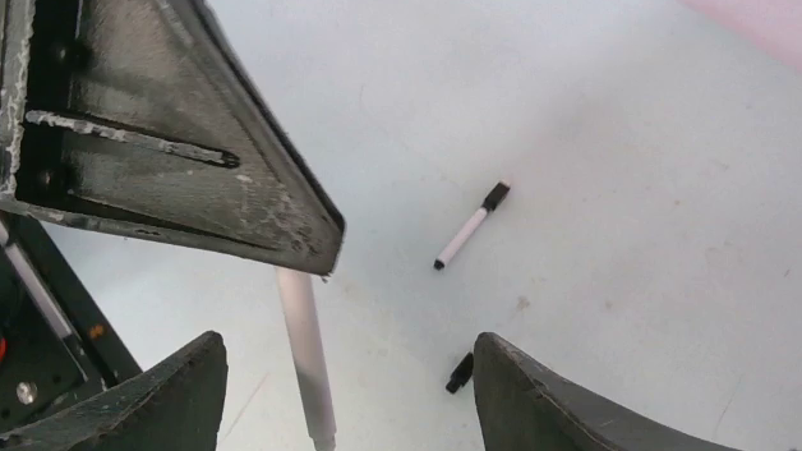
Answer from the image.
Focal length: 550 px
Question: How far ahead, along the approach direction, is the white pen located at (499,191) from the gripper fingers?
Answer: 29.0 centimeters from the fingertips.

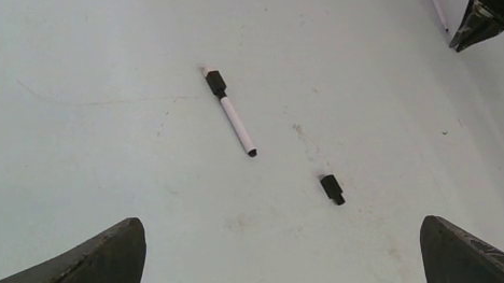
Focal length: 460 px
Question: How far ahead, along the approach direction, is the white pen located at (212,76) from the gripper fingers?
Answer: 30.9 centimeters from the fingertips.

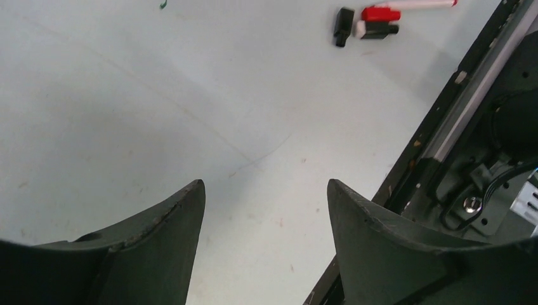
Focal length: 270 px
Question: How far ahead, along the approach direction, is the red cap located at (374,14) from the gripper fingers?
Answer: 17.0 centimeters from the fingertips.

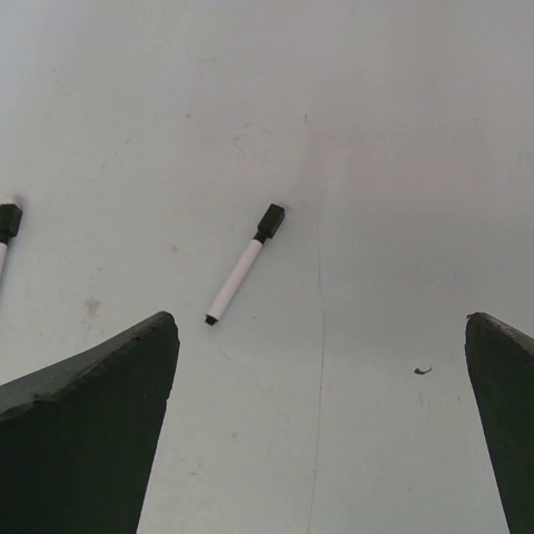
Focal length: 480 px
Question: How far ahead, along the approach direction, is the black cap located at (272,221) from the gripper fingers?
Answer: 18.1 centimeters from the fingertips.

